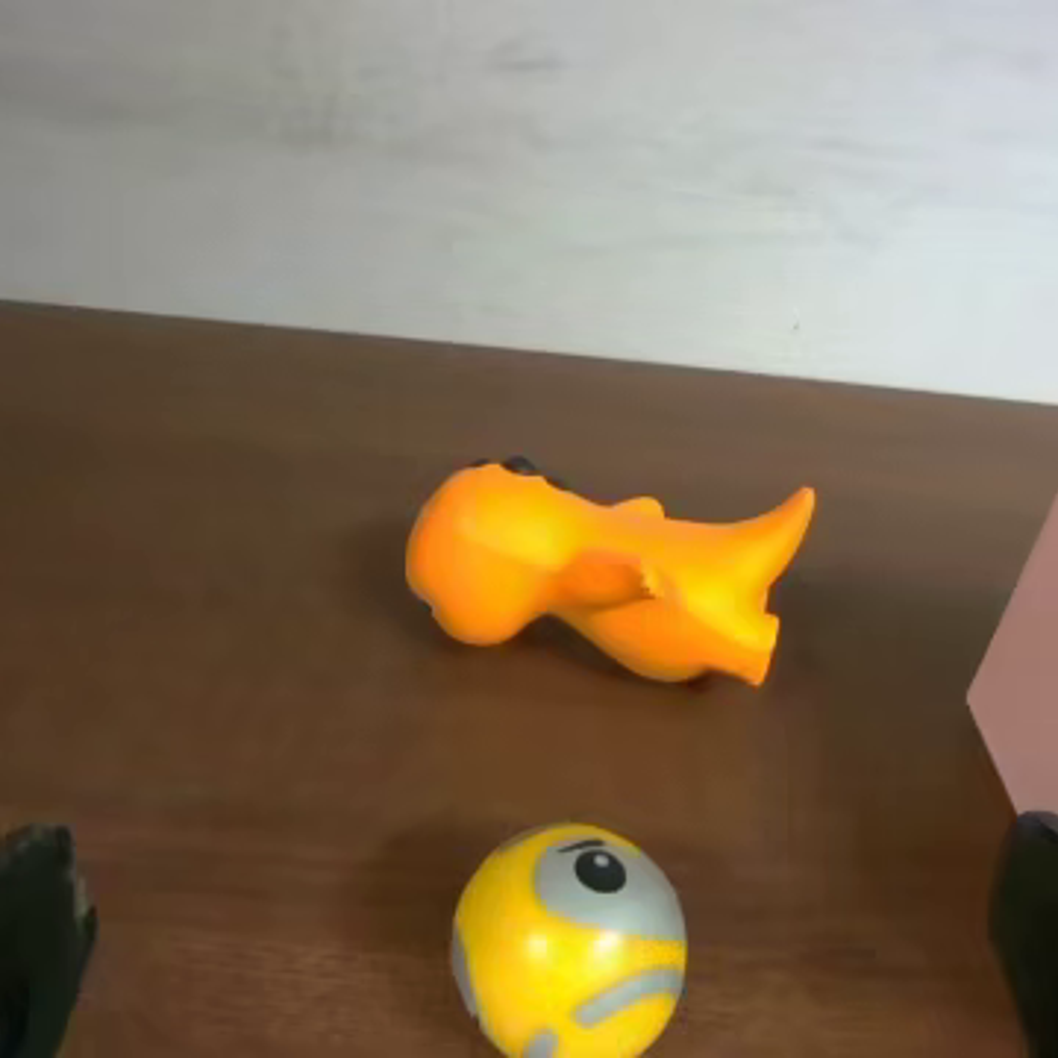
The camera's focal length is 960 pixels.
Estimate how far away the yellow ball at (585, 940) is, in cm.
23.2
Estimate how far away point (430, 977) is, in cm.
25.5
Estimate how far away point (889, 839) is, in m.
0.31
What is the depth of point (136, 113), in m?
0.55
